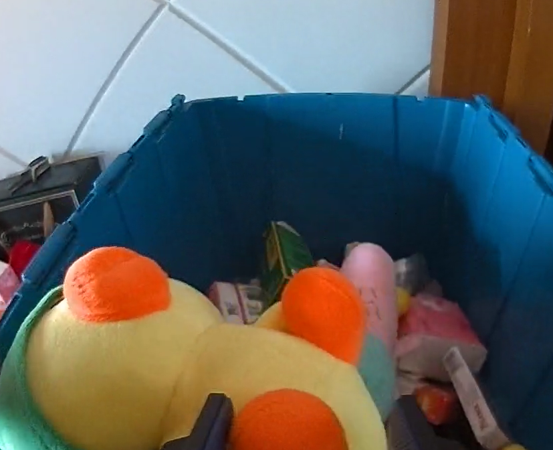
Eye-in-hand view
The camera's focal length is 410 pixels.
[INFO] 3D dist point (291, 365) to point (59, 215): 66 cm
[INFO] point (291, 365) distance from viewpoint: 13 cm
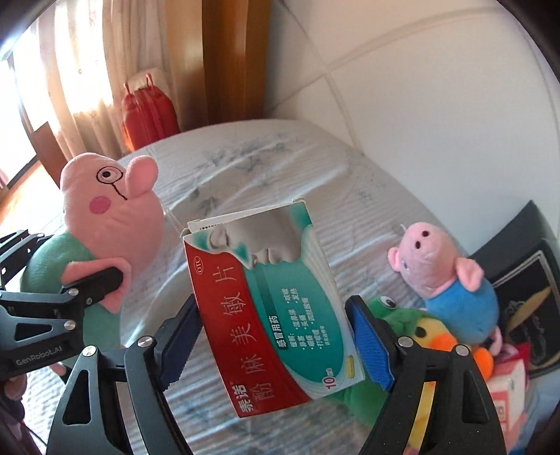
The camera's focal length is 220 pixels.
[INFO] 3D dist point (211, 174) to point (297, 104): 27 cm
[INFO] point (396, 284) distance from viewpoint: 23 cm
